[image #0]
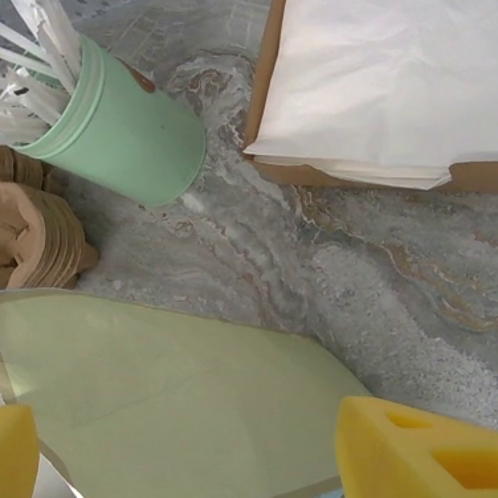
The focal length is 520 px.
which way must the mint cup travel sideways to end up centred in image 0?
Right.
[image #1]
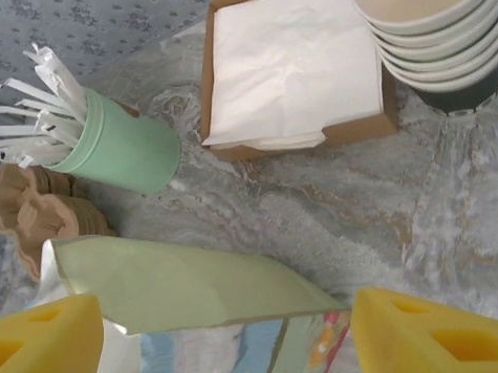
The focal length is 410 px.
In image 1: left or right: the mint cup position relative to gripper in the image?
Left.
